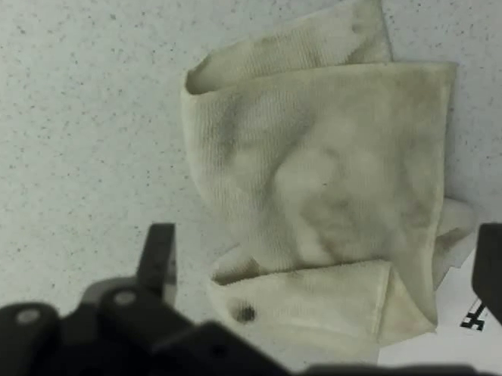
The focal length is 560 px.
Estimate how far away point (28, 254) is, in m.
0.36
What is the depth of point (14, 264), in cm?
36.5
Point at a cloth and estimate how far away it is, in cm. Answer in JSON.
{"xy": [315, 117], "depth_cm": 31.4}
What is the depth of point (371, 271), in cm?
32.5
